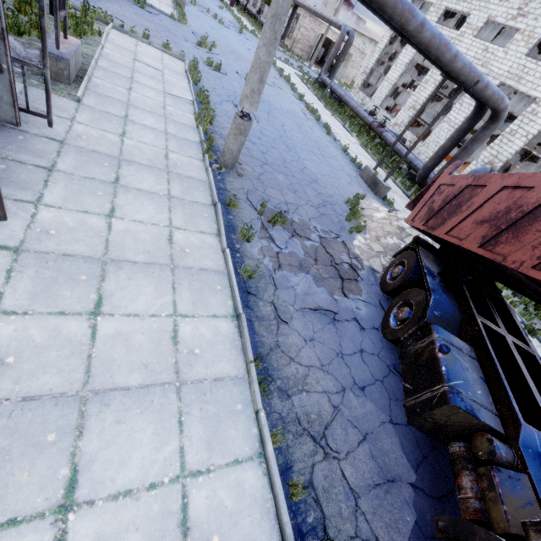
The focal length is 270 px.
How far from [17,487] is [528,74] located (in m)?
26.6

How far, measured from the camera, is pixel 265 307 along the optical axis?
16.5 ft

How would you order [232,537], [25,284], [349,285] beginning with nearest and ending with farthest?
[232,537], [25,284], [349,285]

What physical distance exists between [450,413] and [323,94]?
27554mm

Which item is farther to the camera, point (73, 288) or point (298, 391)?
point (298, 391)

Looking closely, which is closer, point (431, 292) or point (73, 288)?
point (73, 288)

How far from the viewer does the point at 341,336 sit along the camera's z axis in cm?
545

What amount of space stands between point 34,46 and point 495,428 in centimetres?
1302

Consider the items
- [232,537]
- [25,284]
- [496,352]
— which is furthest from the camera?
[496,352]

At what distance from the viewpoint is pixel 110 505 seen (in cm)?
252

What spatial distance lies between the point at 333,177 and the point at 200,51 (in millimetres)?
11735

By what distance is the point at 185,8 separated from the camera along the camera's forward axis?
2341 centimetres

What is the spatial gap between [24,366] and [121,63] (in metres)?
10.7

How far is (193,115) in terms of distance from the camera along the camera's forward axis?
9.28 meters

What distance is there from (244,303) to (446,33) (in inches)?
1135

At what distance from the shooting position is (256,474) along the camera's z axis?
3.22m

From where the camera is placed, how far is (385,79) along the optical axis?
2581cm

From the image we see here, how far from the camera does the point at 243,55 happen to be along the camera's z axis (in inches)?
836

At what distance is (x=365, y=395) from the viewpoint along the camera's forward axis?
15.6 ft

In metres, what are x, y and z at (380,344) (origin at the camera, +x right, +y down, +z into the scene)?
(2.38, 1.60, 5.84)

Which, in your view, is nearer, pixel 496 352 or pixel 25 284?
pixel 25 284

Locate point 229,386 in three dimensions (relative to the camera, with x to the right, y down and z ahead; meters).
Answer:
(-0.57, 1.62, 3.76)

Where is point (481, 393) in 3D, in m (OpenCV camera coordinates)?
(2.90, 1.69, 3.72)
